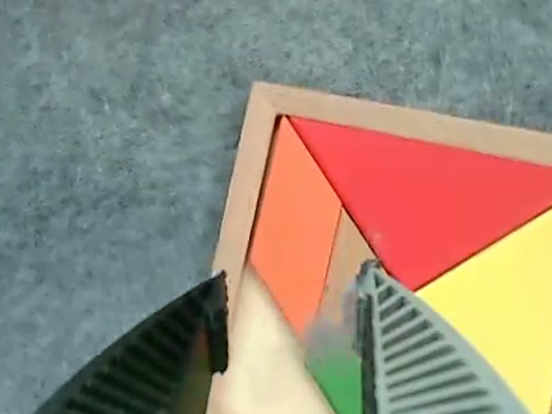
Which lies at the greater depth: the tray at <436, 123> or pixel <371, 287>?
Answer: the tray at <436, 123>
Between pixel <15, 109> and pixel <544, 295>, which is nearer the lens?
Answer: pixel <544, 295>
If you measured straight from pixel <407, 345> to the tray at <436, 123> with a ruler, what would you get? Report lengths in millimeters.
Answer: 104 millimetres
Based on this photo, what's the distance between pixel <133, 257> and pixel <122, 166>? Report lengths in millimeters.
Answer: 32 millimetres
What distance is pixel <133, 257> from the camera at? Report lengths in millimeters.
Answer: 207 millimetres
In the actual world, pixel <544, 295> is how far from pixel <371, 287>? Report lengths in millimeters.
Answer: 88 millimetres
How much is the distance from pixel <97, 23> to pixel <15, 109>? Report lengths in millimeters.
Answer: 42 millimetres
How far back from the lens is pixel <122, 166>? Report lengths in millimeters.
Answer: 208 millimetres
